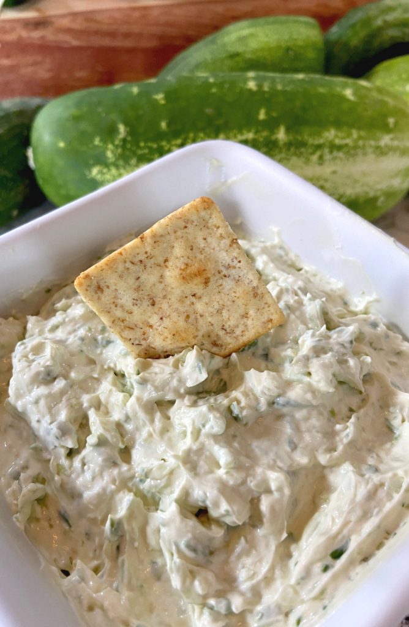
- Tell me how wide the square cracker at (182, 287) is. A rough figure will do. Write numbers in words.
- forty millimetres
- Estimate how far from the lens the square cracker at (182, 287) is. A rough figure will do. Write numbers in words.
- two hundred forty-two millimetres
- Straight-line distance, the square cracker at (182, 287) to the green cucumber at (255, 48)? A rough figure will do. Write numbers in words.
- one hundred forty-five millimetres
